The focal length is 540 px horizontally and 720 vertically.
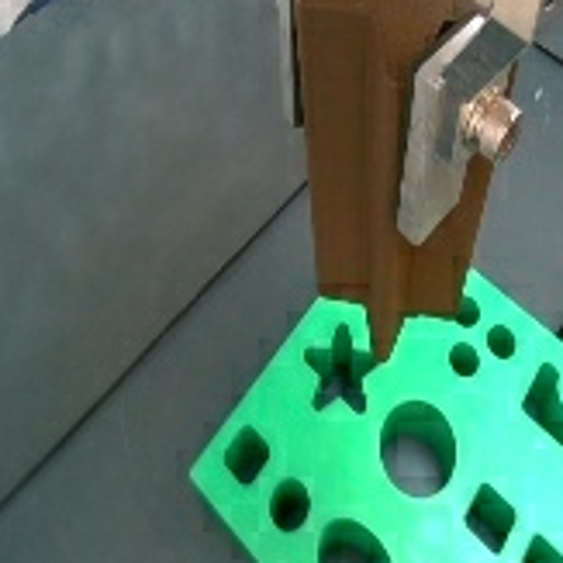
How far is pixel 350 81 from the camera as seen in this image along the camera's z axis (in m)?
0.134

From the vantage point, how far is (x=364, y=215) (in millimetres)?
163

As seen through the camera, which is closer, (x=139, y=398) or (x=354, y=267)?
(x=354, y=267)

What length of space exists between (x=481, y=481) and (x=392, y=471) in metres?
0.073

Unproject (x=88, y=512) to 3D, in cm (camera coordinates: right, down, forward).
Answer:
(-14.3, 12.9, 41.9)

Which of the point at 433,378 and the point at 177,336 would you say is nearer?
the point at 433,378

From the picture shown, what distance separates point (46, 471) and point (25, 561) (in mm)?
49

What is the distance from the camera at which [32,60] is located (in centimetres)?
40.3

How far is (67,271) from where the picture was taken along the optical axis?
42.8cm

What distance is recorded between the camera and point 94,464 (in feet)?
1.423

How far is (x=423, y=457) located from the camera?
40.4cm

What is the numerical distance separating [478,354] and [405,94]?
30.4 cm

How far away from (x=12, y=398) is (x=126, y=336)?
0.285 ft

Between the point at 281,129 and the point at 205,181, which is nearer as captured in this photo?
the point at 205,181

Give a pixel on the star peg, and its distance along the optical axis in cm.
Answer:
(367,108), 13.6 cm

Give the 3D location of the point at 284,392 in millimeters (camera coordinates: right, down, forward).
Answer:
(3, 59, 390)

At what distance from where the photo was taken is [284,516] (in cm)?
39.4

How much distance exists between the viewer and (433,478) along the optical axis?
1.302 ft
